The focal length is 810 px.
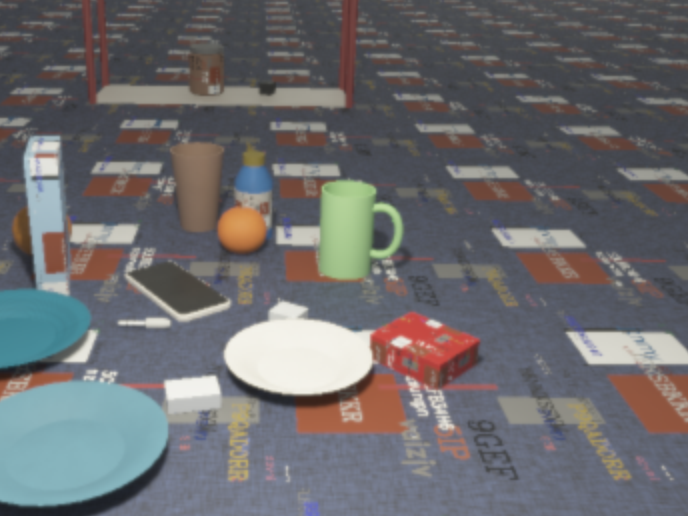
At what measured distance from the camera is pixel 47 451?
64.3 cm

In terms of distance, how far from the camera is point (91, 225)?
1.113 m

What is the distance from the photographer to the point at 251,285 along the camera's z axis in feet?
3.152

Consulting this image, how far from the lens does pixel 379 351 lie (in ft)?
2.640

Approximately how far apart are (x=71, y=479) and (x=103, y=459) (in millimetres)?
32

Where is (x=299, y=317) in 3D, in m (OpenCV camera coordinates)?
(-0.049, 0.063, 0.857)

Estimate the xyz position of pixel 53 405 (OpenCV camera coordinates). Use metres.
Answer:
(-0.254, 0.128, 0.690)

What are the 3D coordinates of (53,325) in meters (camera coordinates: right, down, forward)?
(-0.307, 0.071, 0.833)

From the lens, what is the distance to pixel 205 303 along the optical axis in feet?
2.927

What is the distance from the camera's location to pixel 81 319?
82.4 centimetres

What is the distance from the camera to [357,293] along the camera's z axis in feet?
3.136

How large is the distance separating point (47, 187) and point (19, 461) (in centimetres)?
33.4

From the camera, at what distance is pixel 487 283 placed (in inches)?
39.43

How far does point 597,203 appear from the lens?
130.4cm
